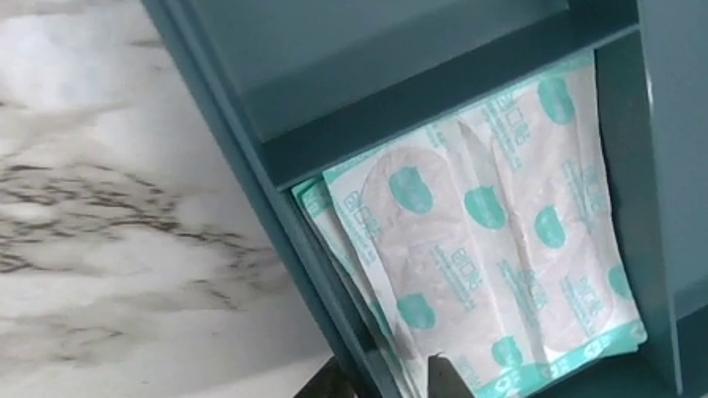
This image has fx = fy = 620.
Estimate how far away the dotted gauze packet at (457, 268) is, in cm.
15.7
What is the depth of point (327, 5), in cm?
11.9
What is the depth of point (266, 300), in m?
0.147
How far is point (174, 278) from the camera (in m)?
0.136
